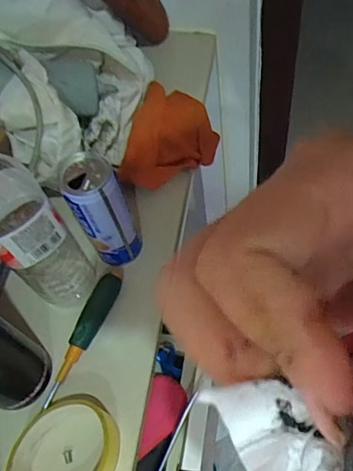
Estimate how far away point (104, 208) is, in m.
0.438
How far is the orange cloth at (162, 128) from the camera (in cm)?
57.9
